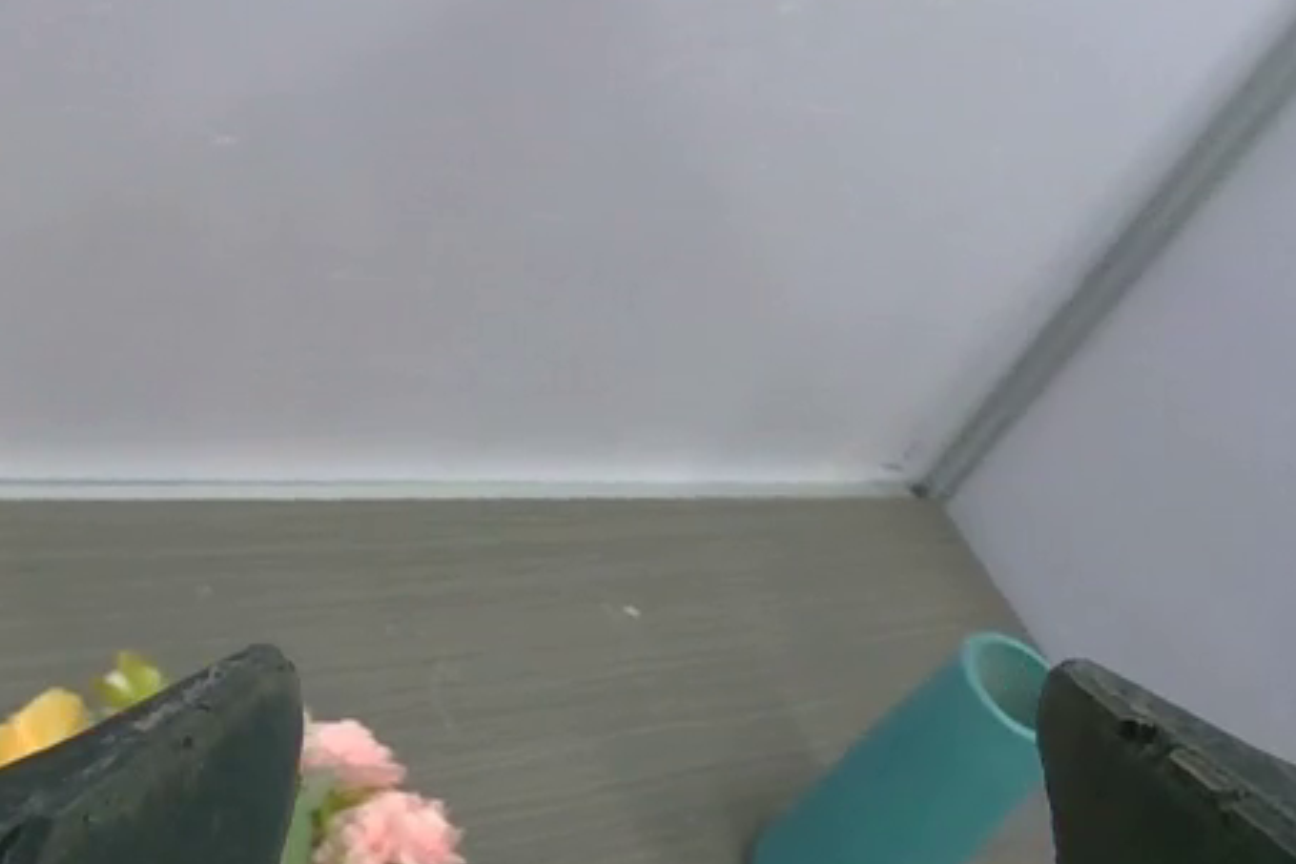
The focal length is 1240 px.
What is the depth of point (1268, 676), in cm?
92.3
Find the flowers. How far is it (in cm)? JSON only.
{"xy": [359, 822], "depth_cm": 59.3}
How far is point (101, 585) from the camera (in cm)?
68.2
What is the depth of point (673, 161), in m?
0.75
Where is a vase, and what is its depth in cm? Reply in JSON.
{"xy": [894, 808], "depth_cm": 65.3}
